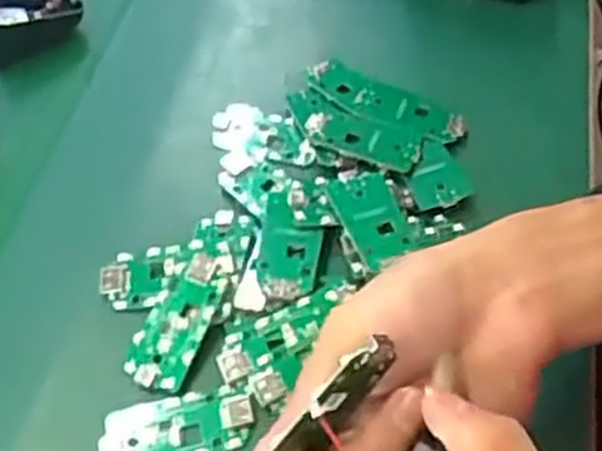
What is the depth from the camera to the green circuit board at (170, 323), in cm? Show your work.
Opposite edges: (211, 255), (145, 389)
Actual size parallel to the image plane ≈ 7.0 cm
Apparent size = √((211 − 145)² + (389 − 255)²) = 149 px
Focal length ≈ 840 px
Distance from the camera = focal length × actual size ÷ apparent size = 840 × 7.0 ÷ 149 = 39.5 cm
